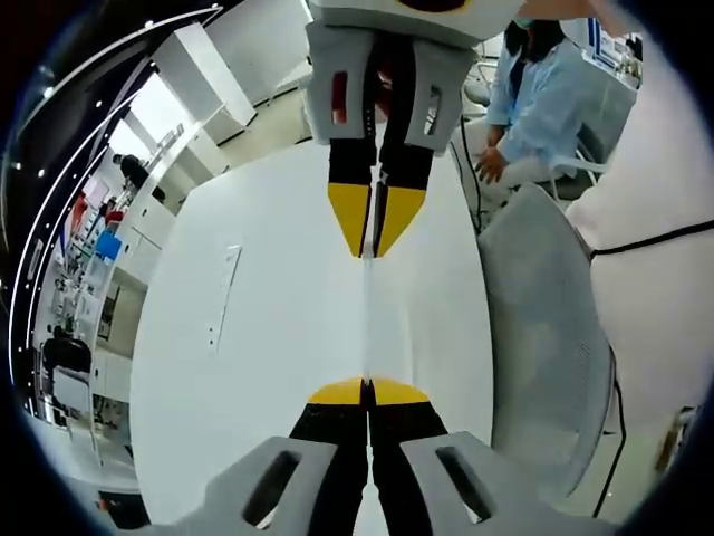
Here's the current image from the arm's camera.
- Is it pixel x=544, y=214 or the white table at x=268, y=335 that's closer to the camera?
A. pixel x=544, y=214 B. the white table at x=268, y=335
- A
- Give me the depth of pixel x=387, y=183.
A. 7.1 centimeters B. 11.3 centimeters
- B
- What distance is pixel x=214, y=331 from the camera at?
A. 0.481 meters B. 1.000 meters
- A
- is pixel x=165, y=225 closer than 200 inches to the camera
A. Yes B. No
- A
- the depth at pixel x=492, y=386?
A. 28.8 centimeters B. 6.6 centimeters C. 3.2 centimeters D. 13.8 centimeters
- A
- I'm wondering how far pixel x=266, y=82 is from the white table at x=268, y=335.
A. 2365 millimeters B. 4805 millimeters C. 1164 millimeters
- B
